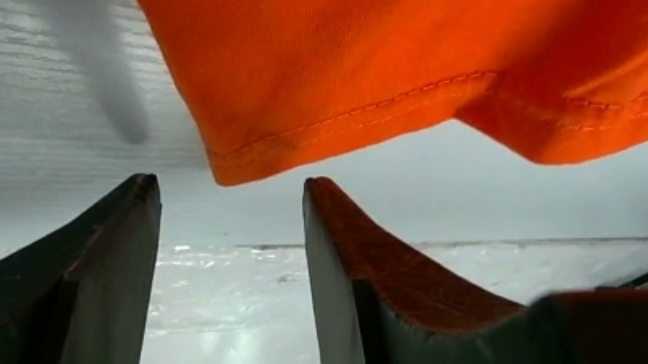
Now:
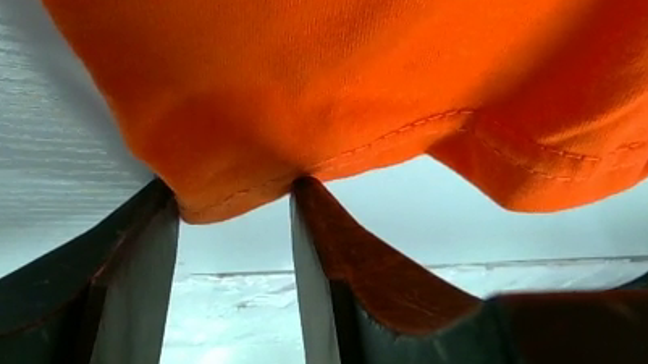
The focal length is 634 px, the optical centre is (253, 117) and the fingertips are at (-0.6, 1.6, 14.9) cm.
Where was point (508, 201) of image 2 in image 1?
[536, 155]
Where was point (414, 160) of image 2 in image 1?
[443, 125]
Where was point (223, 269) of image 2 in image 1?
[264, 240]
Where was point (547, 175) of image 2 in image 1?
[573, 126]
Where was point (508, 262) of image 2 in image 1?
[540, 241]
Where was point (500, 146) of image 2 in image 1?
[525, 104]
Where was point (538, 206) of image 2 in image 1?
[567, 157]
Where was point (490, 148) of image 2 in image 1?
[516, 106]
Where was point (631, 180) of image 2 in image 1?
out of view
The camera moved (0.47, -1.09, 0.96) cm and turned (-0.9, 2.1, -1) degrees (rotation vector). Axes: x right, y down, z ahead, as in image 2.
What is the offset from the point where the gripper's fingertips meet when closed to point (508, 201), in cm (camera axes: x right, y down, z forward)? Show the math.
In image 1: (536, 155)
Lens distortion: small
With the camera's turn undone = (536, 155) rotated by (0.9, -2.1, 1) degrees = (508, 149)
Disparity in y = 149 − 201 = -52 px
Pixels from centre = 149 − 117 = 32 px
Depth = (focal length × move down − pixels from centre × move ahead) / disparity = (634 × (-1.09) − 32 × 0.96) / (-52) = (-691.06 − 30.72) / (-52) = -721.78 / (-52) = 13.9 cm
Right of the camera = (x − centre x) × depth / focal length = (508 − 253) × 13.9 / 634 = 5.6 cm
Down from the camera = (y − centre y) × depth / focal length = (201 − 117) × 13.9 / 634 = 1.8 cm
From the fingertips = (right, down, depth) − fingertips = (5.6, 1.8, 13.9) − (-0.6, 1.6, 14.9) = (6.2, 0.2, -1.0) cm
Would closing now pinch that exact spot? no
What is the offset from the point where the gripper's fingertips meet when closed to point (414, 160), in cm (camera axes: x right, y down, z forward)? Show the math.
In image 1: (443, 125)
Lens distortion: small
With the camera's turn undone = (443, 125) rotated by (0.9, -2.1, 1) degrees = (418, 118)
Disparity in y = 118 − 160 = -42 px
Pixels from centre = 118 − 117 = 1 px
Depth = (focal length × move down − pixels from centre × move ahead) / disparity = (634 × (-1.09) − 1 × 0.96) / (-42) = (-691.06 − 0.96) / (-42) = -692.02 / (-42) = 16.5 cm
Right of the camera = (x − centre x) × depth / focal length = (414 − 253) × 16.5 / 634 = 4.2 cm
Down from the camera = (y − centre y) × depth / focal length = (160 − 117) × 16.5 / 634 = 1.1 cm
From the fingertips = (right, down, depth) − fingertips = (4.2, 1.1, 16.5) − (-0.6, 1.6, 14.9) = (4.8, -0.5, 1.6) cm
Would closing now pinch that exact spot? maybe
